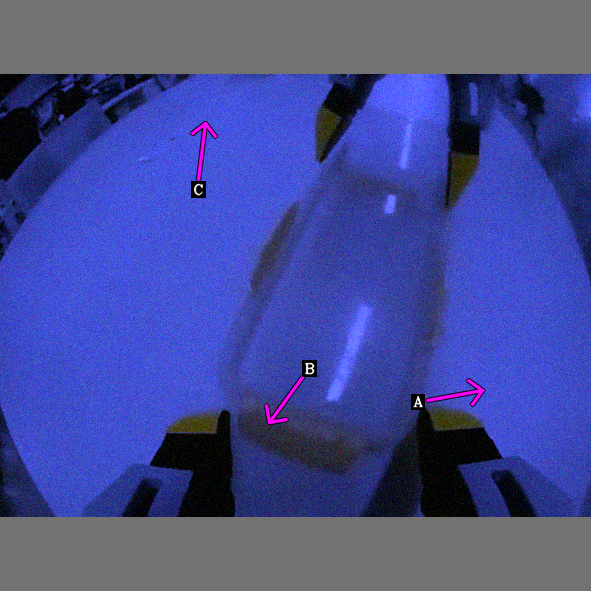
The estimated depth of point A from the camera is 0.109 m.
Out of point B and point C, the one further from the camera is point C.
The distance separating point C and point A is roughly 0.469 m.
